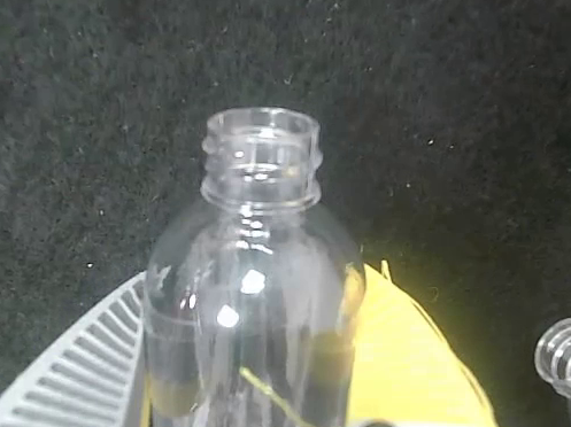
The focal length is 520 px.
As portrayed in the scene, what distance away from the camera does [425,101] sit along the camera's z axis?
13.6 cm

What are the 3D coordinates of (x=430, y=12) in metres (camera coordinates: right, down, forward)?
(0.036, -0.050, 0.133)

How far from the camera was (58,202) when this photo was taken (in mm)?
132

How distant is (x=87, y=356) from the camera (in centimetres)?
9.3

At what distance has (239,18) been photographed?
12.9 centimetres

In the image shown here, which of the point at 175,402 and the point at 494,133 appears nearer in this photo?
the point at 175,402

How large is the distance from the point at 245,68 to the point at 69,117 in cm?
4.6

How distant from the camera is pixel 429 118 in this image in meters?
0.137

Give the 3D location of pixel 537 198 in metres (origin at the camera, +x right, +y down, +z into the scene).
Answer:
(0.066, -0.004, 0.142)

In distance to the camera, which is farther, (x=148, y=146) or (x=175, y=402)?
(x=148, y=146)

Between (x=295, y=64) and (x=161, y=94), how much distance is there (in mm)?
35

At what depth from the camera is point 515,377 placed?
0.150 metres

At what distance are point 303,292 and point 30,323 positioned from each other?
8.4cm

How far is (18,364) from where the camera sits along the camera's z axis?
0.449 ft

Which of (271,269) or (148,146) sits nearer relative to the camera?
(271,269)

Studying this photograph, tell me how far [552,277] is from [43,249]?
5.34 inches

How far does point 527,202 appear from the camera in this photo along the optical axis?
5.61 inches
